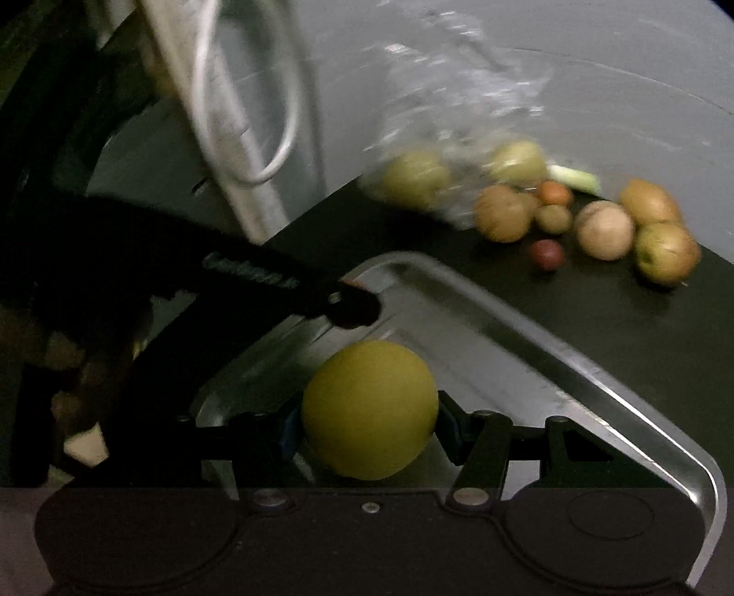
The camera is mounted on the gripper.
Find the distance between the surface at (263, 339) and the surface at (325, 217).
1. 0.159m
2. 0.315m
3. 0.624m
1
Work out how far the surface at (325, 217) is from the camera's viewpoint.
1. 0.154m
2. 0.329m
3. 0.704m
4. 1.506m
2
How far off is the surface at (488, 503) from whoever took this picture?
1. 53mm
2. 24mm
1
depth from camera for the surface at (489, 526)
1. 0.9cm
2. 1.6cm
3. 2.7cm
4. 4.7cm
4
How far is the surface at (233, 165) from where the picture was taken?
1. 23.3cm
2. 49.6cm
2
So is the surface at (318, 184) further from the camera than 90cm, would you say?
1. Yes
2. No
2
